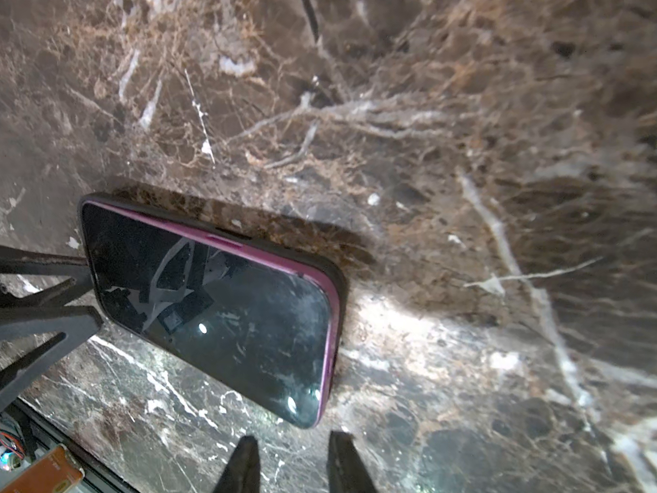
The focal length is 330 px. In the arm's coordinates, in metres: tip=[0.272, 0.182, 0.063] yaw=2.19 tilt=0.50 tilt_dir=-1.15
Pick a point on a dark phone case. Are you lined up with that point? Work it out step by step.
Dark phone case: pixel (318, 263)
Spot straight below the gripper: (349, 350)
Offset right in the image ≈ -0.011 m
Offset up in the image ≈ 0.038 m
Image right, in the arm's axes = (cos(yaw), sin(yaw)) = (cos(2.19), sin(2.19)) = (-0.580, 0.814)
Image up, in the arm's axes = (-sin(yaw), cos(yaw)) = (-0.814, -0.580)
Move = offset right * image right + offset up * image up = -0.011 * (-0.580, 0.814) + 0.038 * (-0.814, -0.580) = (-0.025, -0.031) m
New position = tip + move = (0.272, 0.182) + (-0.025, -0.031) = (0.247, 0.151) m
Distance to move = sqrt((-0.025)^2 + (-0.031)^2) = 0.040 m
Lined up (within 0.02 m)? 0.040 >= 0.02, so no
